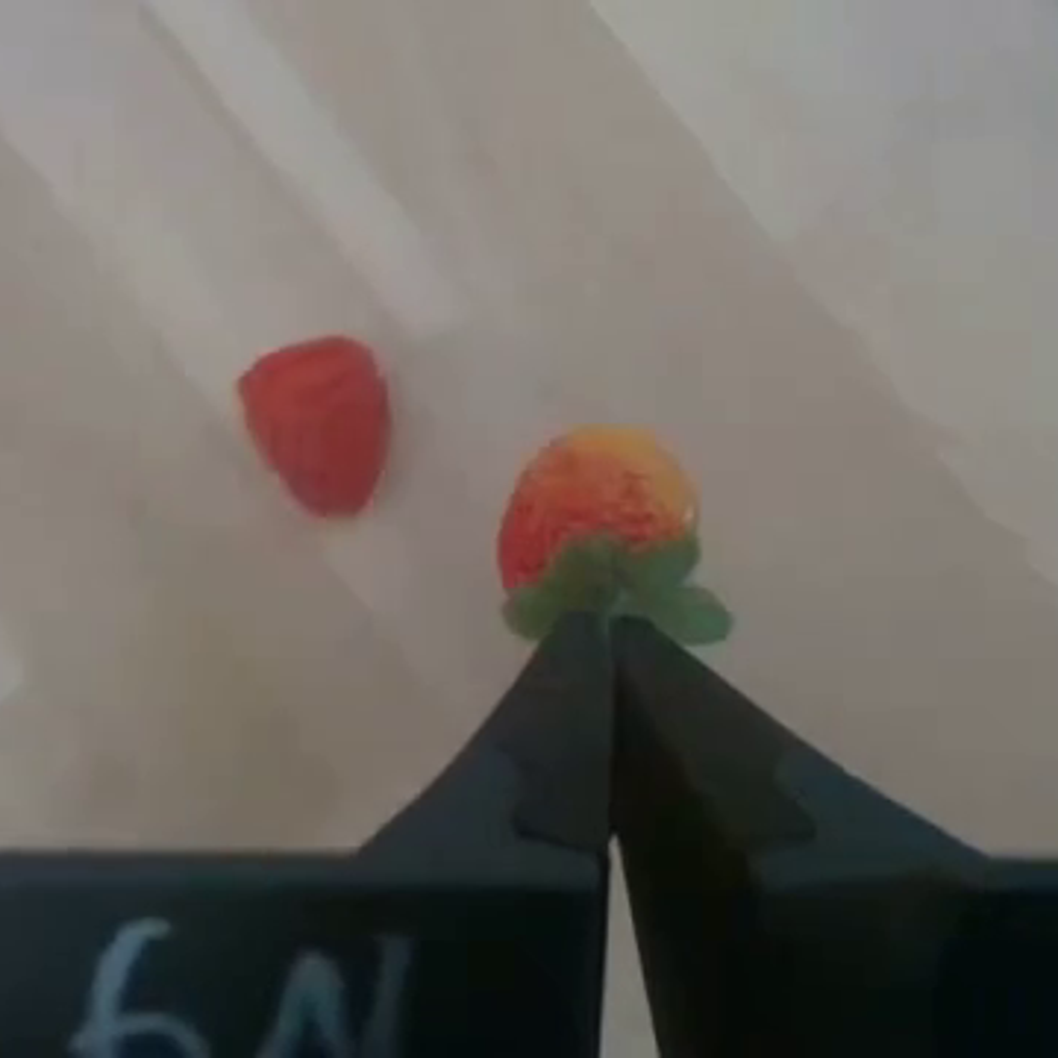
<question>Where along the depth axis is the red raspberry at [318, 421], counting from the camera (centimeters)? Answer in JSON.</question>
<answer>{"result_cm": 14.2}</answer>
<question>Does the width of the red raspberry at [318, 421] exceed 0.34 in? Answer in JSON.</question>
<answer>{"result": true}</answer>
